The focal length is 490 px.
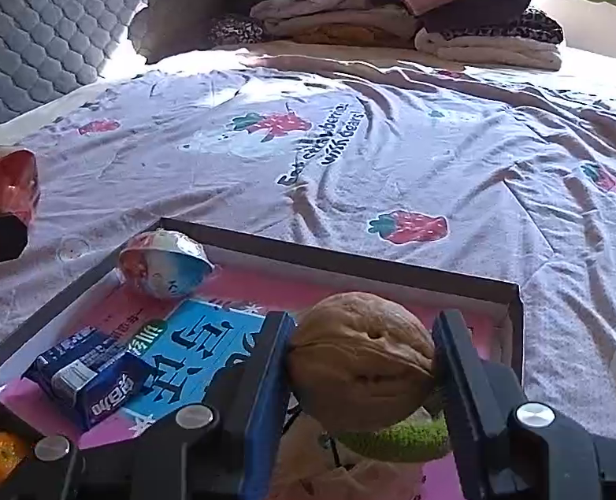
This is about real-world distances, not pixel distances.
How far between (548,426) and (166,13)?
132.4cm

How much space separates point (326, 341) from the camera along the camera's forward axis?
0.10m

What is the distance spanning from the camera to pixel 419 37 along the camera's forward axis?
113.8 cm

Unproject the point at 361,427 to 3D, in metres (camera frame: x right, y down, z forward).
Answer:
(0.011, 0.040, 0.103)

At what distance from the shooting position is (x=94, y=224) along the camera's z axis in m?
0.44

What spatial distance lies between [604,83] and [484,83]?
0.45 metres

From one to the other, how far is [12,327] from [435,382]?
33.9cm

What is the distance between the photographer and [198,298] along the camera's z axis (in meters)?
0.37

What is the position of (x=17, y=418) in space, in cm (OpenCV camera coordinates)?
(-16.2, 9.6, 22.1)

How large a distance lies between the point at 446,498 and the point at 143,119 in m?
0.66

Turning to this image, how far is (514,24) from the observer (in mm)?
1047

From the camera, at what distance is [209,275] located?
1.274ft

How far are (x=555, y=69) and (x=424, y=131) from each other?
69.2 centimetres

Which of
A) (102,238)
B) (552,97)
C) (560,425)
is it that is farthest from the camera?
(552,97)

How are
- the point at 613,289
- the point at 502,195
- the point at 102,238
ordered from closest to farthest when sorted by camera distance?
the point at 613,289 → the point at 102,238 → the point at 502,195

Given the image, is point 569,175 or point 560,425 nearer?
point 560,425

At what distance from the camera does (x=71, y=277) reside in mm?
382

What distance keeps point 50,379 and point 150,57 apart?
106.5 cm

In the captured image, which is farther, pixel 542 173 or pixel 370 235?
pixel 542 173

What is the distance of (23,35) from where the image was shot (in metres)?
0.77

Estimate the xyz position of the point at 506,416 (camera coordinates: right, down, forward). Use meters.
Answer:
(0.034, 0.030, 0.076)

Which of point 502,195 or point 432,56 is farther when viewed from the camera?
point 432,56

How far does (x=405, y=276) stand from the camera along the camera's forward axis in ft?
1.15
